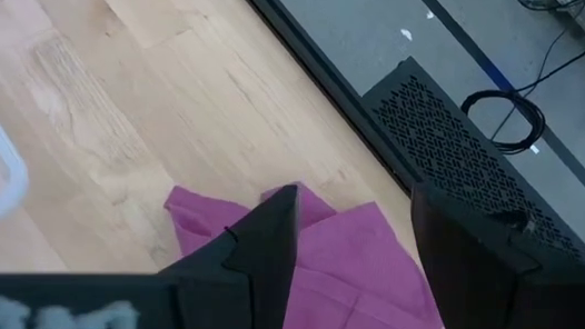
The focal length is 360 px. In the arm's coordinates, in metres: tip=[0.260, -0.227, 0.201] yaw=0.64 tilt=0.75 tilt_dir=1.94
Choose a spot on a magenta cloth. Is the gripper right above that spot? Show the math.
Magenta cloth: pixel (360, 295)
Going straight down, the gripper lands at: (272, 246)
Gap right in the picture ≈ 0.062 m
Gap up in the picture ≈ -0.036 m
Picture right, in the arm's axes = (cos(yaw), sin(yaw)) = (cos(0.64), sin(0.64)) = (0.802, 0.597)
Picture up, in the arm's axes = (-sin(yaw), cos(yaw)) = (-0.597, 0.802)
Move = gap right · picture right + gap up · picture up = 0.062 · (0.802, 0.597) + (-0.036) · (-0.597, 0.802) = (0.071, 0.008) m
Goal = tip + move = (0.260, -0.227) + (0.071, 0.008) = (0.331, -0.219) m
Distance to move = √(0.071² + 0.008²) = 0.071 m
Lined up (within 0.02 m)? 0.071 ≥ 0.02, so no
